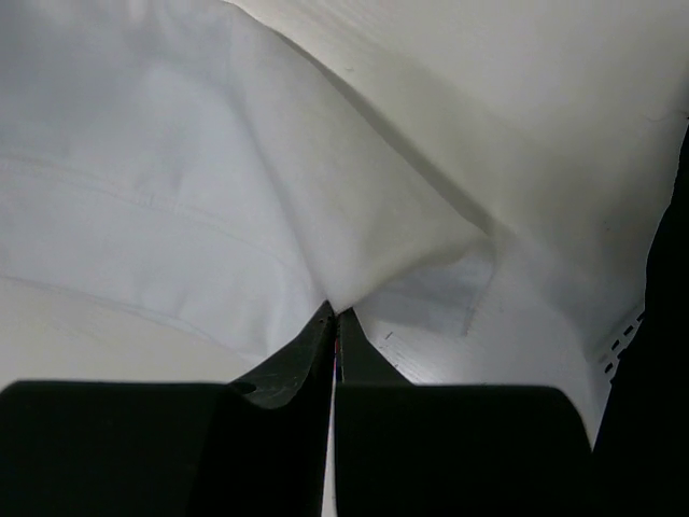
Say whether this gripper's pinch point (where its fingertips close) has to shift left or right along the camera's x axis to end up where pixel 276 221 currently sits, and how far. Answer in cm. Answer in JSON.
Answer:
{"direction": "left", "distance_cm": 4.0}

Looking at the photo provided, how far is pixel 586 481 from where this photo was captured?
0.029 meters

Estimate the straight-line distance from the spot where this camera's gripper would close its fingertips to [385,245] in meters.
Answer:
0.088

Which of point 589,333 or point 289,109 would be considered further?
point 589,333

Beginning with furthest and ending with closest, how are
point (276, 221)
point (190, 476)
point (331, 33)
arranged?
point (276, 221) → point (331, 33) → point (190, 476)

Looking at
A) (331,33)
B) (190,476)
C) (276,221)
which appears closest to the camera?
(190,476)

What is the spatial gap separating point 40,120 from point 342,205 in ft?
0.615

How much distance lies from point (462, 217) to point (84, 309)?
257 millimetres

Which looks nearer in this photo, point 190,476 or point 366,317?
point 190,476

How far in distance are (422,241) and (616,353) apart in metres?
0.123

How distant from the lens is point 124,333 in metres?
0.288

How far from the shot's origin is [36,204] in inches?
10.38

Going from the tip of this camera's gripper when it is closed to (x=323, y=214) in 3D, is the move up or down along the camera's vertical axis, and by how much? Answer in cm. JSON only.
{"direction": "up", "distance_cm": 4.1}

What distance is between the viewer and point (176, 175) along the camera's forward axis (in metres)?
0.251

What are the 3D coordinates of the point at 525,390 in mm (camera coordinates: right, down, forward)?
(14, 11, 34)

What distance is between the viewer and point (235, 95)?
231 mm

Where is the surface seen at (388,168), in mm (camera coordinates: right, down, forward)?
(19, -48, 233)

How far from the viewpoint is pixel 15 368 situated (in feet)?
1.007

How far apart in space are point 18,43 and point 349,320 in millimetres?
255

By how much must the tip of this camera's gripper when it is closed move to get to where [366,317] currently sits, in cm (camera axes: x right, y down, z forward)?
(1.4, 2.0, 11.8)

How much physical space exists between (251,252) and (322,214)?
5.9 centimetres

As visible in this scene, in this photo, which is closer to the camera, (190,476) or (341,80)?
(190,476)

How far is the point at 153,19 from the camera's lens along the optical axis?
222 mm

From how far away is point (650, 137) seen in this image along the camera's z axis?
0.719ft

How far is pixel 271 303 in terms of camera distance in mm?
270

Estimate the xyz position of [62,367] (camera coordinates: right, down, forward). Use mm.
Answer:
(-211, 81, 302)

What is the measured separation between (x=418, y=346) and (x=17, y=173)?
0.890 feet
